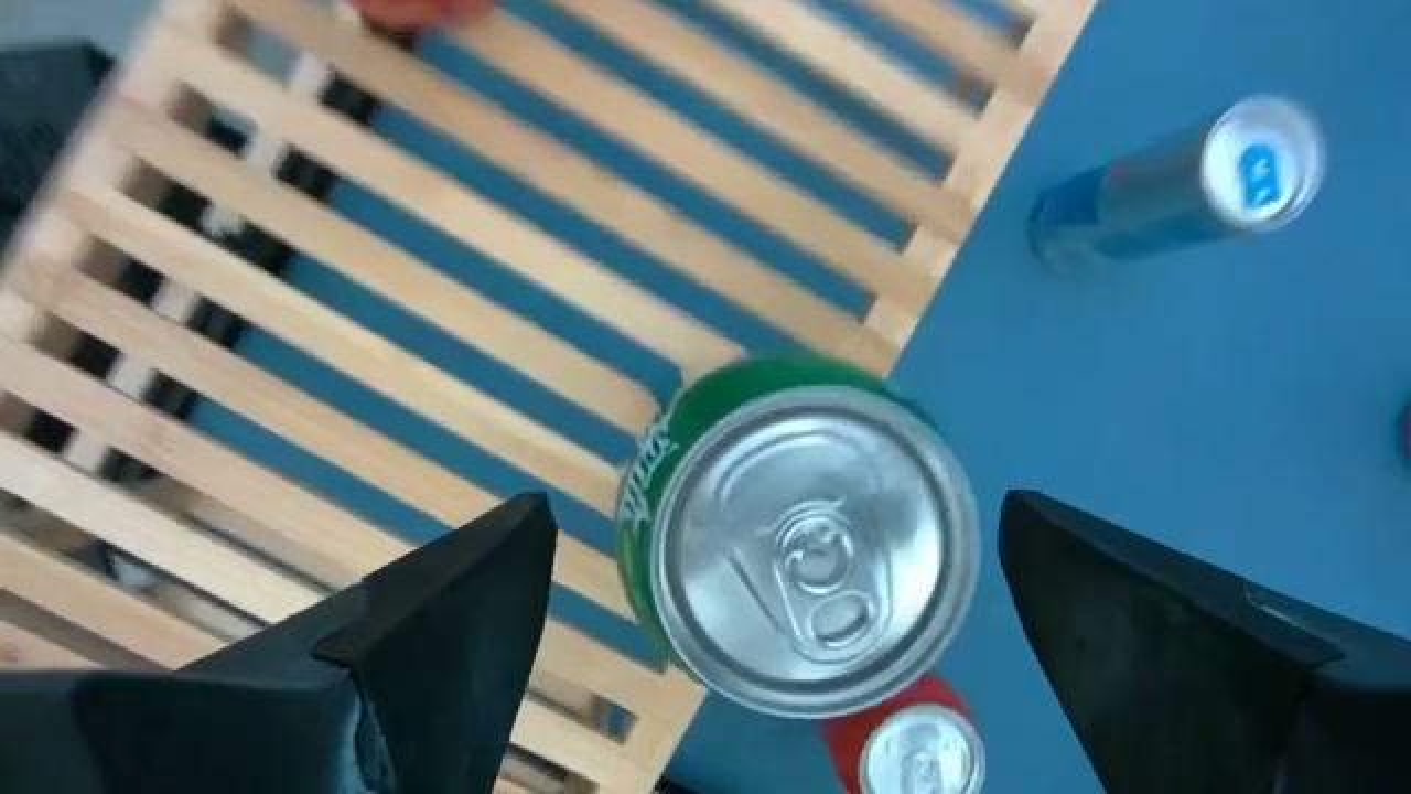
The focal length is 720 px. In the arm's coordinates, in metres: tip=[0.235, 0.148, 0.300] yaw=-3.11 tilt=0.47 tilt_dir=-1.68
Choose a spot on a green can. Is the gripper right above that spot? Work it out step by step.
Green can: at (801, 532)
Where the gripper would land: (759, 521)
Error right in the image ≈ 0.008 m
Error up in the image ≈ -0.002 m
Image right, in the arm's axes = (cos(yaw), sin(yaw)) = (cos(-3.11), sin(-3.11)) = (-1.000, -0.032)
Image up, in the arm's axes = (-sin(yaw), cos(yaw)) = (0.032, -1.000)
Move = error right × image right + error up × image up = 0.008 × (-1.000, -0.032) + (-0.002) × (0.032, -1.000) = (-0.008, 0.002) m
Goal = tip + move = (0.235, 0.148) + (-0.008, 0.002) = (0.227, 0.150) m
Length of the move = √((-0.008)² + 0.002²) = 0.008 m
Lined up (within 0.02 m)? 0.008 < 0.02, so yes
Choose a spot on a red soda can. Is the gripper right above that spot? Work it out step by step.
Red soda can: at (905, 746)
Where the gripper would land: (759, 521)
Error right in the image ≈ 0.081 m
Error up in the image ≈ -0.101 m
Image right, in the arm's axes = (cos(yaw), sin(yaw)) = (cos(-3.11), sin(-3.11)) = (-1.000, -0.032)
Image up, in the arm's axes = (-sin(yaw), cos(yaw)) = (0.032, -1.000)
Move = error right × image right + error up × image up = 0.081 × (-1.000, -0.032) + (-0.101) × (0.032, -1.000) = (-0.084, 0.098) m
Goal = tip + move = (0.235, 0.148) + (-0.084, 0.098) = (0.151, 0.246) m
Length of the move = √((-0.084)² + 0.098²) = 0.129 m
Lined up (within 0.02 m)? 0.129 ≥ 0.02, so no
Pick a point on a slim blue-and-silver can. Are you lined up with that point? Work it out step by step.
Slim blue-and-silver can: at (1222, 179)
Where the gripper would land: (759, 521)
Error right in the image ≈ 0.208 m
Error up in the image ≈ 0.128 m
Image right, in the arm's axes = (cos(yaw), sin(yaw)) = (cos(-3.11), sin(-3.11)) = (-1.000, -0.032)
Image up, in the arm's axes = (-sin(yaw), cos(yaw)) = (0.032, -1.000)
Move = error right × image right + error up × image up = 0.208 × (-1.000, -0.032) + 0.128 × (0.032, -1.000) = (-0.204, -0.135) m
Goal = tip + move = (0.235, 0.148) + (-0.204, -0.135) = (0.031, 0.013) m
Length of the move = √((-0.204)² + (-0.135)²) = 0.245 m
Lined up (within 0.02 m)? 0.245 ≥ 0.02, so no
